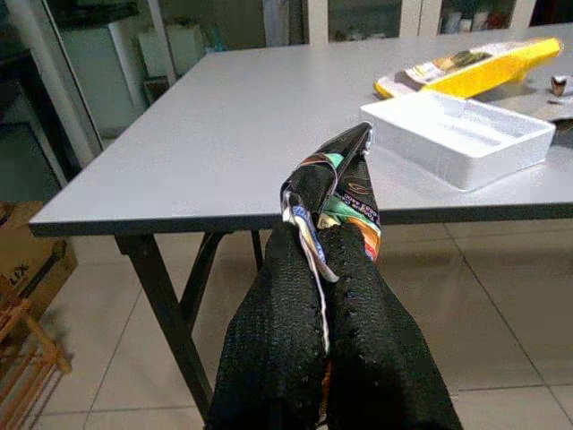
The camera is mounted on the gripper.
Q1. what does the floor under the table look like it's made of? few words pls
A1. Glossy light-coloured tiles

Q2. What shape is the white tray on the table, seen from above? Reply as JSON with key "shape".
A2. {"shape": "rectangle"}

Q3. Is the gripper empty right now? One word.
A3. No

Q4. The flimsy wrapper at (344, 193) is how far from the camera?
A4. Approximately 129 mm.

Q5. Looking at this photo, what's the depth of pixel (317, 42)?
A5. Approximately 1203 mm.

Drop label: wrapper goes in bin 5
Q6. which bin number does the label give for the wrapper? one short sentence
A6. The wrapper goes in bin 5.

